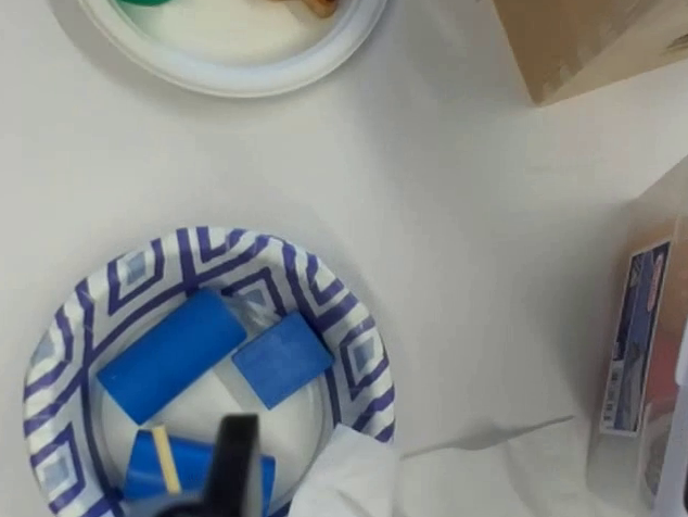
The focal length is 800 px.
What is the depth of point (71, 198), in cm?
35.6
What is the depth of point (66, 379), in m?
0.328
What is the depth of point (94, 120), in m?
0.360
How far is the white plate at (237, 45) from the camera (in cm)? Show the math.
Physical span: about 12.6 cm
Edge pixels: (100, 28), (372, 28)
Span in pixels = 372 - 100 = 272 px
Depth = focal length * physical span / span in pixels = 800 * 12.6 / 272 = 37.1 cm
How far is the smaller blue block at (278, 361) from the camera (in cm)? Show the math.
Physical span: about 3.7 cm
Edge pixels: (249, 383), (317, 335)
Span in pixels = sqrt((317 - 249)^2 + (383 - 335)^2) = 83 px
Depth = focal length * physical span / span in pixels = 800 * 3.7 / 83 = 35.7 cm
